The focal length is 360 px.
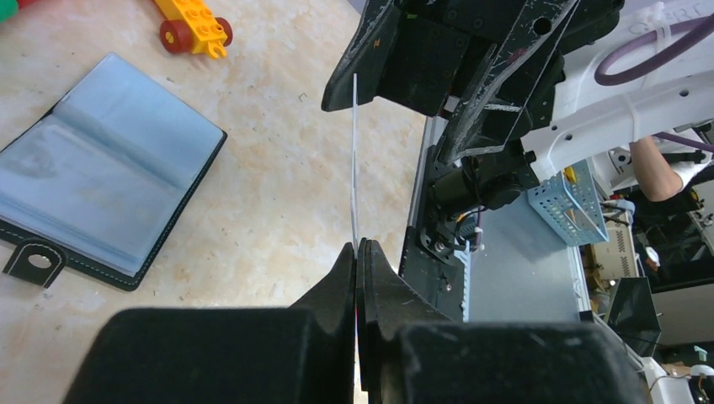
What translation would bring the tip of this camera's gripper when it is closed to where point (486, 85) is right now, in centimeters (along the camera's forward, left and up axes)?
(1.0, -5.4, 7.0)

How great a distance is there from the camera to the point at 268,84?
15.59 inches

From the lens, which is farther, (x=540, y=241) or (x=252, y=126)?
(x=540, y=241)

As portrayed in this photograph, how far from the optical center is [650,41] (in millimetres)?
286

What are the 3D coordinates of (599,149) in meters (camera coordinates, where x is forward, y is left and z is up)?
(0.389, -0.255, 0.057)

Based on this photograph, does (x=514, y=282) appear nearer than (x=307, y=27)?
No

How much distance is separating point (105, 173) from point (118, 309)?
91 mm

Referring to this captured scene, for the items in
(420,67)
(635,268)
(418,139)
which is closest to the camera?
(420,67)

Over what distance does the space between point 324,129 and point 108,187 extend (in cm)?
24.1

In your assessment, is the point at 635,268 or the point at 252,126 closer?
the point at 252,126

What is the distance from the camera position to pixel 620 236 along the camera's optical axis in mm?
2925

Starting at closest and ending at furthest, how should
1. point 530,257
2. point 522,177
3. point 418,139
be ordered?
point 522,177
point 418,139
point 530,257

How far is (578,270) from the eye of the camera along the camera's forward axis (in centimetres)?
87.2

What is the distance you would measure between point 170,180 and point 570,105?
0.338 metres

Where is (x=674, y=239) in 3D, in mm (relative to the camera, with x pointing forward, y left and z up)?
(5119, -4428, -533)

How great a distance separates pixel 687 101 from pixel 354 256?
1.284 feet

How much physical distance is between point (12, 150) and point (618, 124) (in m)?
0.499

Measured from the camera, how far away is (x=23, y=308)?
19.9cm

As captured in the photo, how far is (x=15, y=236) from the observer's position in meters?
0.203

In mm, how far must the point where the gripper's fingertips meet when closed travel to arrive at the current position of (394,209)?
322

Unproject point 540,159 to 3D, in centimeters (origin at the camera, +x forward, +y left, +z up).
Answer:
(41.2, -20.1, 4.8)

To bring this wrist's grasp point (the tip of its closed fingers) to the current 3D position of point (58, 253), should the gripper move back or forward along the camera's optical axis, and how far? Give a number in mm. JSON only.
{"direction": "forward", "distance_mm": 34}

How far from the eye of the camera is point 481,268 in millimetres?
557

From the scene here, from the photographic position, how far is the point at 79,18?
28.0 centimetres

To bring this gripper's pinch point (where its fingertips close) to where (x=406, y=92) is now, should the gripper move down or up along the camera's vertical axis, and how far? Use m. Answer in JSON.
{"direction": "up", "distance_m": 0.086}

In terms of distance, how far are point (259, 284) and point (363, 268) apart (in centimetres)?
21.0

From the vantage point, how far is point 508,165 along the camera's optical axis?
428mm
